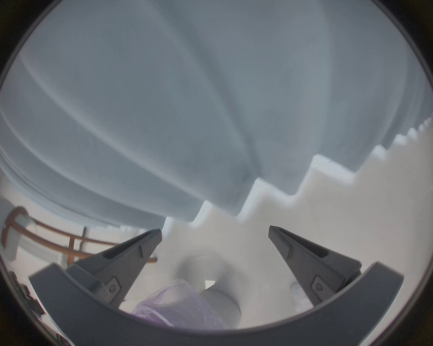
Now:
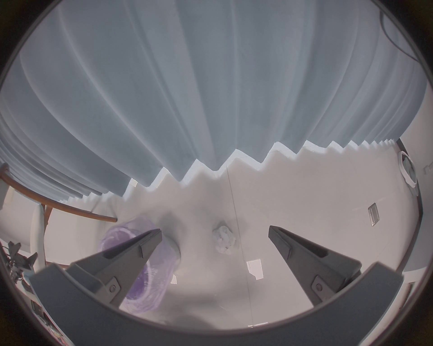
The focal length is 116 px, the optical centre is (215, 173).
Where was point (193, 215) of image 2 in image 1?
[260, 265]
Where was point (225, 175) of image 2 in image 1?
[303, 198]
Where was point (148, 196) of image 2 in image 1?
[193, 233]
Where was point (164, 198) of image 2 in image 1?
[213, 238]
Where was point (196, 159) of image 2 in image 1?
[257, 179]
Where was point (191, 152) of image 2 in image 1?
[250, 169]
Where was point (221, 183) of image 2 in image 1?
[300, 212]
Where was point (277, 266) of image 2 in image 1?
out of view
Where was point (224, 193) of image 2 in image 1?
[307, 229]
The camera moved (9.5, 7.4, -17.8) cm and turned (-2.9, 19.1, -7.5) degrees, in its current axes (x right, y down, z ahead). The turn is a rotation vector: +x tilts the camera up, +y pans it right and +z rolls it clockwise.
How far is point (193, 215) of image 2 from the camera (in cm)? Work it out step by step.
In image 1: (260, 265)
Lens distortion: too large to triangulate
Depth ≈ 47.8 cm
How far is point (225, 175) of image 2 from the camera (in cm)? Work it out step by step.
In image 1: (303, 198)
Lens distortion: too large to triangulate
Depth ≈ 52.8 cm
